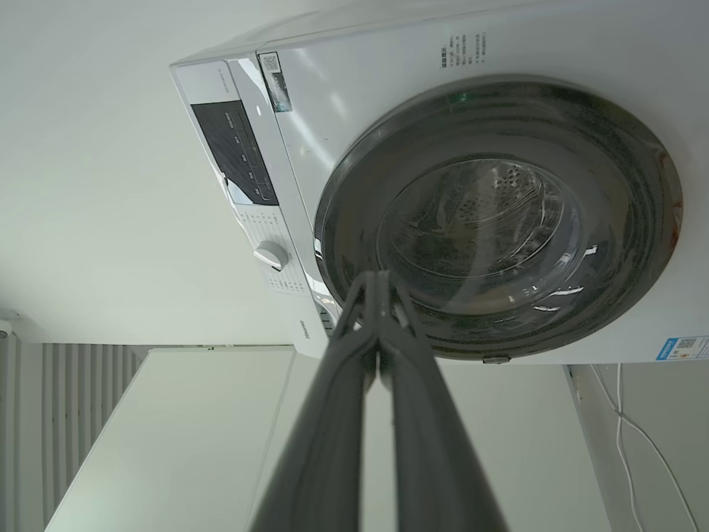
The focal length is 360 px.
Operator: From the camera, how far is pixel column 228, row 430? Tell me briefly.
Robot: Somewhere near 143.9 centimetres.
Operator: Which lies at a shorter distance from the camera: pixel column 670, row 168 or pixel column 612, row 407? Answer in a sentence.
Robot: Pixel column 670, row 168 is in front.
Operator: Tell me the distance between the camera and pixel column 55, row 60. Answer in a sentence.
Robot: The camera is 99.6 centimetres from pixel column 55, row 60.
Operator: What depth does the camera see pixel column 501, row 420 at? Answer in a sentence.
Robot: It's roughly 133.3 centimetres from the lens.
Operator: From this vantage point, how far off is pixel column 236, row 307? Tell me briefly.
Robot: Depth: 159.4 centimetres.
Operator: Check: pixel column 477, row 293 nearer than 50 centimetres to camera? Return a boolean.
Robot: False
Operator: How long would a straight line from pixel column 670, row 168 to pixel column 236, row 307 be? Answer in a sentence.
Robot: It's about 151.2 centimetres.
